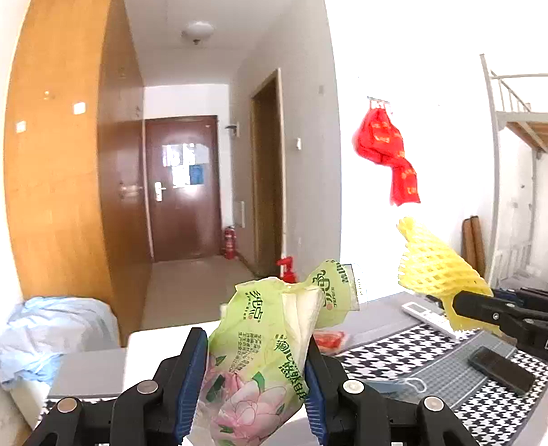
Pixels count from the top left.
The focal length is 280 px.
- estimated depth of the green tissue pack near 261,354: 0.09m
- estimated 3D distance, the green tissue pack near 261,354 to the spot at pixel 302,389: 0.02m
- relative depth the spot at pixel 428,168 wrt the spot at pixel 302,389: 1.67m
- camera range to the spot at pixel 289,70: 1.94m
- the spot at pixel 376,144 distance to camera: 1.41m
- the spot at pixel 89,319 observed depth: 1.00m
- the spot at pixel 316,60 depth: 1.57m
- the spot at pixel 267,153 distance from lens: 2.85m
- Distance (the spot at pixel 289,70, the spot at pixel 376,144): 1.02m
